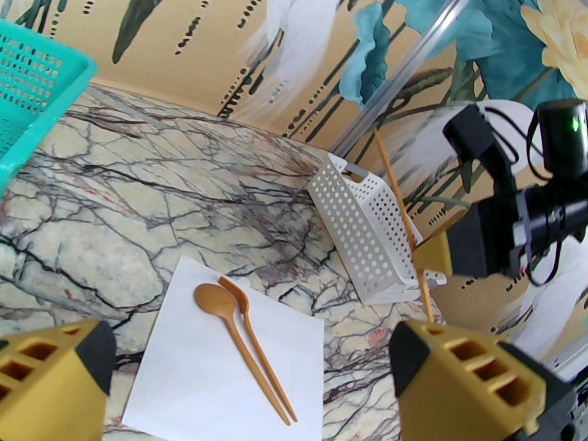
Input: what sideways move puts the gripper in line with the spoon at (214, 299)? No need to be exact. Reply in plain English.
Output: 3 cm to the left, approximately.
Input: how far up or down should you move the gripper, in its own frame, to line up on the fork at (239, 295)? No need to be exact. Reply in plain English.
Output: Shift 17 cm down.
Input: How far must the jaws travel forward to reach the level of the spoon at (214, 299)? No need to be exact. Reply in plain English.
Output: About 16 cm, forward only.
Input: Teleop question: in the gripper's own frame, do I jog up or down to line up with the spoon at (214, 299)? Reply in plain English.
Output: It's down.
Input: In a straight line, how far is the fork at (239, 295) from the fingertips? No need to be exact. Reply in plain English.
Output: 25 cm.
